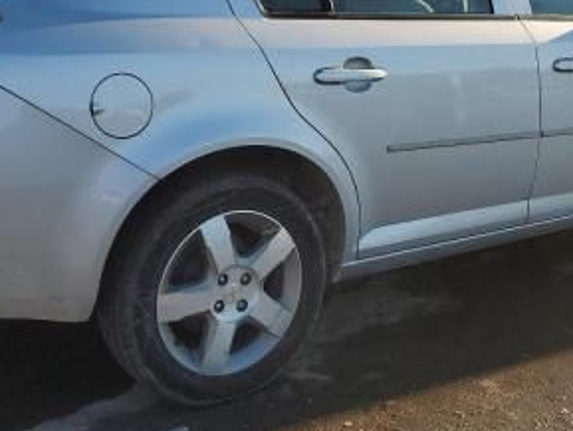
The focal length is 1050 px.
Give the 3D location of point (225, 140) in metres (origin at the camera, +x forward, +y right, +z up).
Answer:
(3.00, -0.18, 0.22)

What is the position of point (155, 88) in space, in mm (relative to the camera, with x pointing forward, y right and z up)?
(2903, -365, 354)

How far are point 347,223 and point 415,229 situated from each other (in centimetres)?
31

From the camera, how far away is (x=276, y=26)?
125 inches

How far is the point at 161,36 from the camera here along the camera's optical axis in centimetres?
295

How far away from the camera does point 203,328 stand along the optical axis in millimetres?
3254

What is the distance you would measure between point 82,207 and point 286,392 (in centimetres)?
100

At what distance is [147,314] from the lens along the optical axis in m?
3.09

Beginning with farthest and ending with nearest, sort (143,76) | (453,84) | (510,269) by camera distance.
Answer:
1. (510,269)
2. (453,84)
3. (143,76)

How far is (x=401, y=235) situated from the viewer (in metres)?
3.56

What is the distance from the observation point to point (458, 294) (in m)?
4.27

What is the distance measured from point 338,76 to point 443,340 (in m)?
1.16

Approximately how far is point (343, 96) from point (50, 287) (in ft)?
3.47

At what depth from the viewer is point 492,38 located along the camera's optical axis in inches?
142

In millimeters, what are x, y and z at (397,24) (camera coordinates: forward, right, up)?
(3418, 367, 629)

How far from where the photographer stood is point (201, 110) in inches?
117

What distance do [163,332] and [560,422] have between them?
125cm

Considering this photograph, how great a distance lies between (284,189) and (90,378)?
3.03 feet

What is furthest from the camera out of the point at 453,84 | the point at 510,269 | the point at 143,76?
the point at 510,269

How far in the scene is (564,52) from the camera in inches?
149

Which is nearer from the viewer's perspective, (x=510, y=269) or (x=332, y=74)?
(x=332, y=74)

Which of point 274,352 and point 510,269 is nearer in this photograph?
point 274,352

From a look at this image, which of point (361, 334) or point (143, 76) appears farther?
point (361, 334)
